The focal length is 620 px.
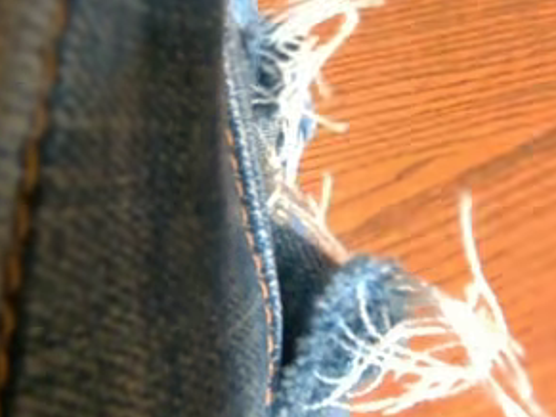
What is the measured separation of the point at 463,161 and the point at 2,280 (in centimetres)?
28.2

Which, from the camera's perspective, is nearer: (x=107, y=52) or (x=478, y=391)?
(x=107, y=52)

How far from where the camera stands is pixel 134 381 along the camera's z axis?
0.223 feet

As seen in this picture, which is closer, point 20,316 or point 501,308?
point 20,316

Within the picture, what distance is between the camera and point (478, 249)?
12.92 inches

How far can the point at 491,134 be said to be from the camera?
32.4 centimetres

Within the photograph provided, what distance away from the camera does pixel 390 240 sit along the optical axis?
0.993 ft

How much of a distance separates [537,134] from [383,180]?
94 mm

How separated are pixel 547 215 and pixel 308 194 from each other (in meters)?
0.141

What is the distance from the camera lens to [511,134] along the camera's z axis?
0.329 metres

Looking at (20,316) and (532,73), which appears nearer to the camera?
(20,316)

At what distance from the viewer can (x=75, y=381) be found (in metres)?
0.065

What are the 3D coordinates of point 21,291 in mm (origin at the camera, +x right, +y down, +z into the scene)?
(-27, 9, 63)

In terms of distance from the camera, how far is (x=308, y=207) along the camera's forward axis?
278 millimetres

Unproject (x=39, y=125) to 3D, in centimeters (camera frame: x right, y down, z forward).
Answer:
(-2.6, -0.9, 6.5)

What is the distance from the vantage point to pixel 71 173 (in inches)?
2.63

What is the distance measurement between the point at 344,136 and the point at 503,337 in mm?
141
